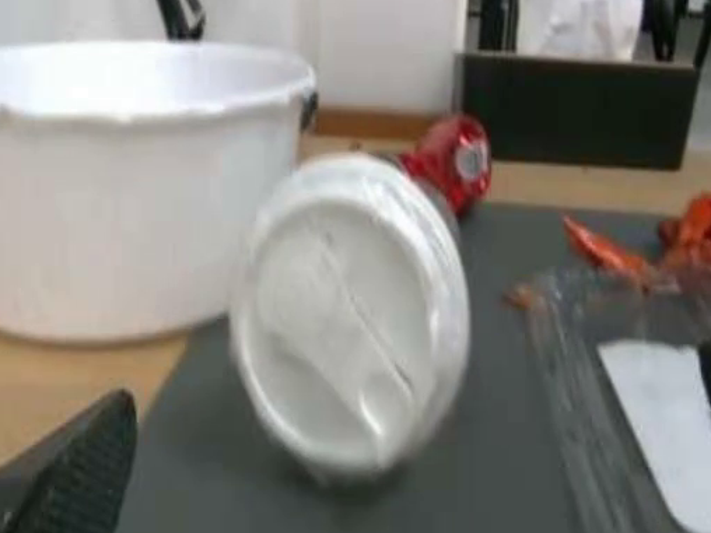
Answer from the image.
What's farther from the viewpoint: the point at (578, 332) or the point at (221, 13)?
Options: the point at (221, 13) | the point at (578, 332)
the point at (221, 13)

please estimate depth for the point at (395, 116)
Options: 140.6 cm | 75.8 cm
75.8 cm

At what distance from the camera does the point at (14, 521) appear?
Options: 15.6 cm | 8.3 cm
8.3 cm

If you stretched a string from the point at (531, 11) straight to the point at (578, 332), how long would it be?
Options: 24.0 cm | 43.2 cm
43.2 cm

